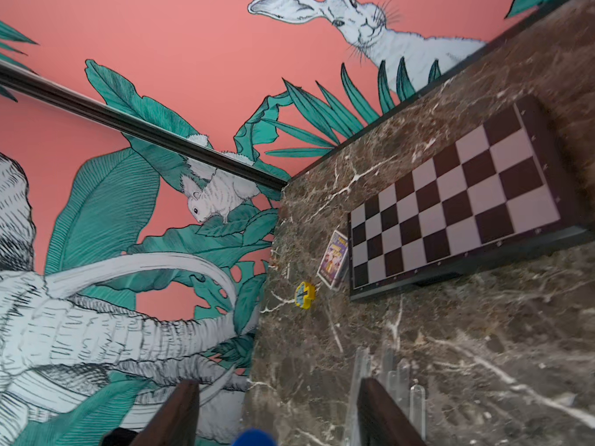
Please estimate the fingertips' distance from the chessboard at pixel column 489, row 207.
30.5 centimetres
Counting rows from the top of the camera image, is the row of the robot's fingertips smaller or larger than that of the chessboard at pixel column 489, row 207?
larger
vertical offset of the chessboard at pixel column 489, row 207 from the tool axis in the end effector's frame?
3.6 centimetres down
